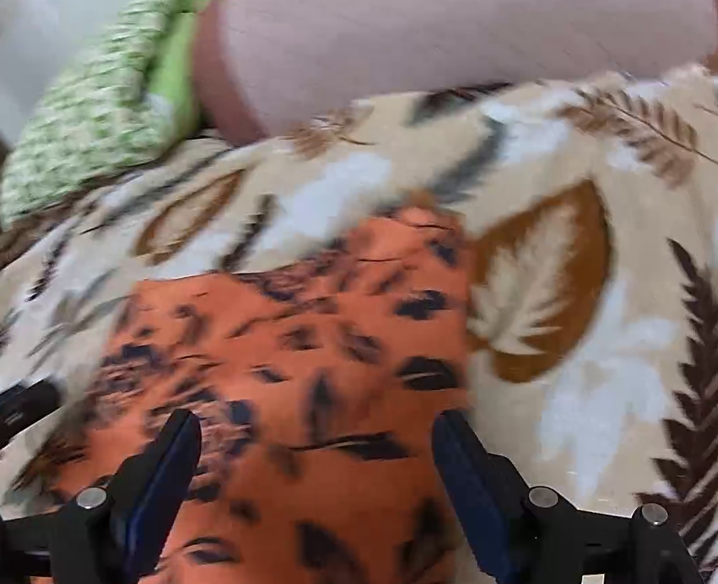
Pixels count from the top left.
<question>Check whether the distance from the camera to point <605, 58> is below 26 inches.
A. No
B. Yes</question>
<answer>B</answer>
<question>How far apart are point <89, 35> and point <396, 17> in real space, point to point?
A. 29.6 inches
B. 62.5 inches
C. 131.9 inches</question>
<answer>A</answer>
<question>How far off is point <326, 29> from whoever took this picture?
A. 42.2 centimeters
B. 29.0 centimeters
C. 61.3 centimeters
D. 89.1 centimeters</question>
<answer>A</answer>
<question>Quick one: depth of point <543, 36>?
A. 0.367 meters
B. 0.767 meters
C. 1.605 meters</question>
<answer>A</answer>
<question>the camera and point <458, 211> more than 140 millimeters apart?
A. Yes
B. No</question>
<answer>A</answer>
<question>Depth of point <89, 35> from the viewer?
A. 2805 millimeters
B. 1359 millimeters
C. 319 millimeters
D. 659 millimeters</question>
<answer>D</answer>
